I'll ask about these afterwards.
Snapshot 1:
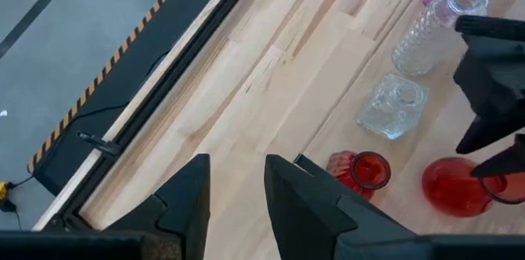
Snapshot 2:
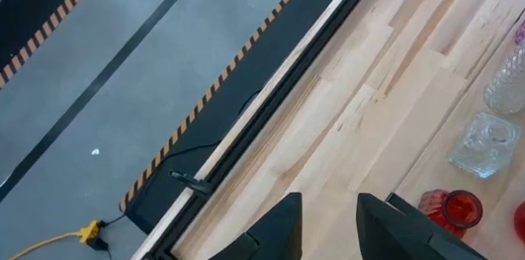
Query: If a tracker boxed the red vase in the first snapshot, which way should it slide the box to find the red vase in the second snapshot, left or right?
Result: right
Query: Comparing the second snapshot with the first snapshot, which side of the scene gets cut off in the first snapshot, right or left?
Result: left
